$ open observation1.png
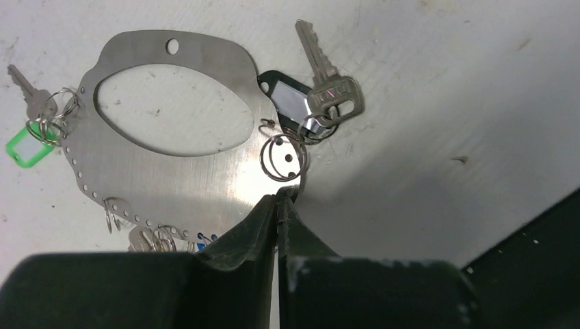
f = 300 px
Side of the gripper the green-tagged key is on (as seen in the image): left
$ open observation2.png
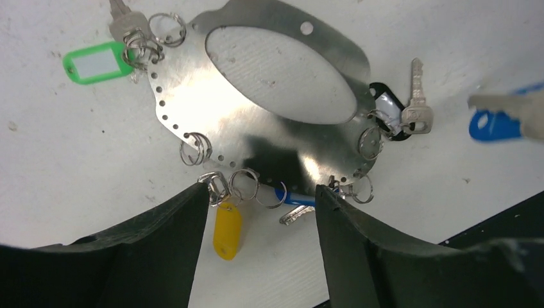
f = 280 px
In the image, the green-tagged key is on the left.
